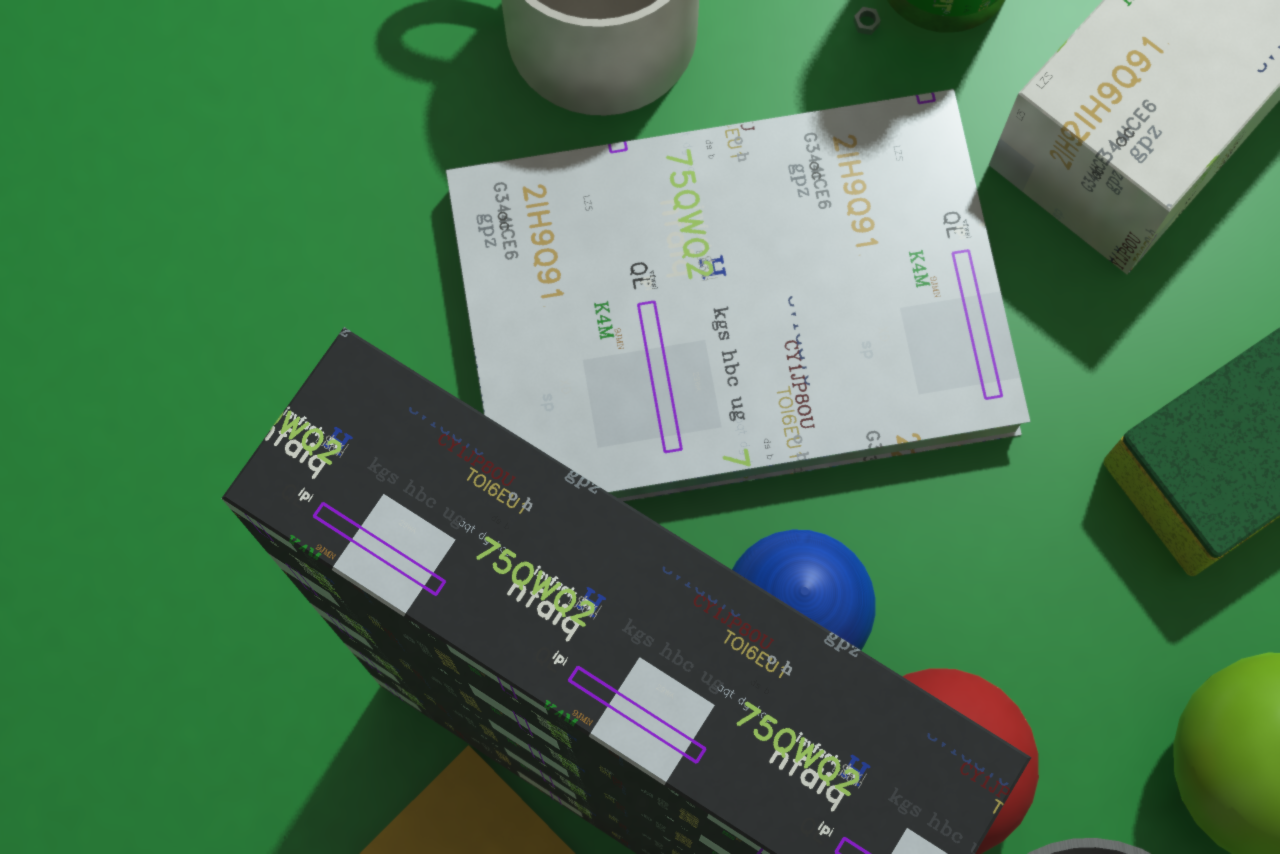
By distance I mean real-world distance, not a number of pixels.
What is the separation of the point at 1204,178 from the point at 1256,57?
50mm

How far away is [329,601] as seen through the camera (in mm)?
573

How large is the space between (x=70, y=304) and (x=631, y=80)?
24.3cm

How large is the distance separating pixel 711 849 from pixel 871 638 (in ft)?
0.826

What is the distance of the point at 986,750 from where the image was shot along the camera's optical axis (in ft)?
1.555

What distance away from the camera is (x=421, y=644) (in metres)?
0.521

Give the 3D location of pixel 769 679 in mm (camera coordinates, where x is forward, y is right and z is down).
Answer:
(478, 30, 59)

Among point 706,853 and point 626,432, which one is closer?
point 706,853

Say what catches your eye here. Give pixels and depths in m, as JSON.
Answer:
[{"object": "box", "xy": [597, 637], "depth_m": 0.481}]

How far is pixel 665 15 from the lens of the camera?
0.785 meters

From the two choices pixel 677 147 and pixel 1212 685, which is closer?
pixel 1212 685

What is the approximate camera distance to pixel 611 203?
2.688 feet

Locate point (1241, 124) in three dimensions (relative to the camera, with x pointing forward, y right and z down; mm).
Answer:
(773, 226, -114)

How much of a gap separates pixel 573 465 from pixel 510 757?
0.428ft

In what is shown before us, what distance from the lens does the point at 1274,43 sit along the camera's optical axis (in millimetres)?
782

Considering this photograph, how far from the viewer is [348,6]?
865 millimetres

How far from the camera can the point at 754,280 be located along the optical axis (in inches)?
31.92

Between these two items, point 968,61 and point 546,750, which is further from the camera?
point 968,61
